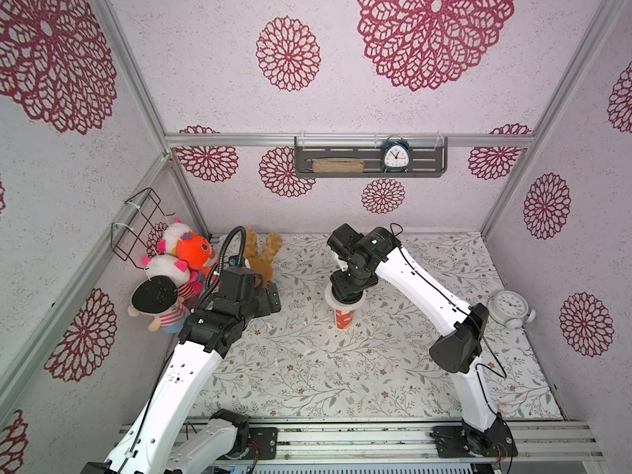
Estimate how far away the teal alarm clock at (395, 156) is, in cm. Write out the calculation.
Edges: (395, 140), (395, 171)
True size ≈ 9.3 cm
Size in the image = 171 − 140 = 31 px
Focal length ≈ 290 px
Depth = focal length × true size / size in the image = 290 × 9.3 / 31 = 87.0 cm
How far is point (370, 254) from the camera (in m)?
0.566
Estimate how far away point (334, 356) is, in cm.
91.0
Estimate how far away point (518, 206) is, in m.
1.080
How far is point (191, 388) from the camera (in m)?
0.442
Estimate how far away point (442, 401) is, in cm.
82.4
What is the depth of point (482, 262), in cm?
114.8
